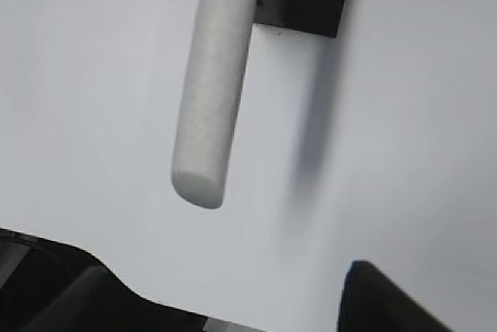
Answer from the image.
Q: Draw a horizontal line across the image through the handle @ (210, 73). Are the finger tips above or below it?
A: below
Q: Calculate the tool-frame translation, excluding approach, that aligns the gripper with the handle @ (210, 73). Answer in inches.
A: 0.2 inches to the left; 1.4 inches up
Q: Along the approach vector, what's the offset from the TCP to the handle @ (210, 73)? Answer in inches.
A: approximately 3.1 inches
